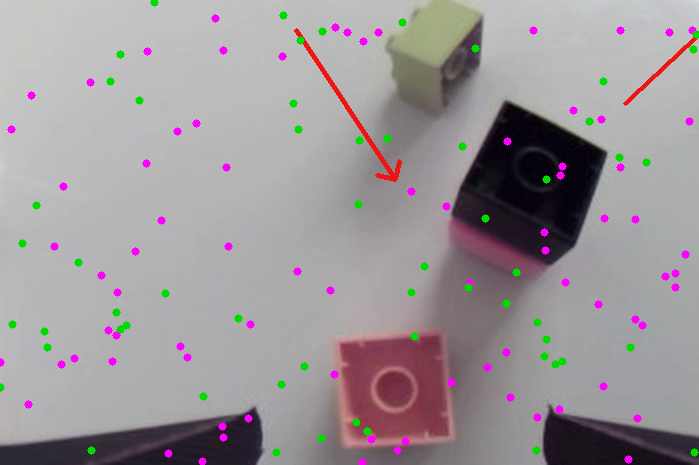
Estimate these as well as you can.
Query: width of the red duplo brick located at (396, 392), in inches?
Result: Width-wise, the red duplo brick located at (396, 392) comes in at 1.3 in.
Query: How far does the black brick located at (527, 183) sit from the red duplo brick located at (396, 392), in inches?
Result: Straight-line distance, the red duplo brick located at (396, 392) to the black brick located at (527, 183): 2.7 in.
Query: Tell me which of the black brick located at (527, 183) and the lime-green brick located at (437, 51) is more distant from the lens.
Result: As for the black brick located at (527, 183) and the lime-green brick located at (437, 51), the farther away is the lime-green brick.
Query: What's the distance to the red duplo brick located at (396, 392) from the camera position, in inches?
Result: Seen from the camera, the red duplo brick located at (396, 392) lies at a depth of 5.2 in.
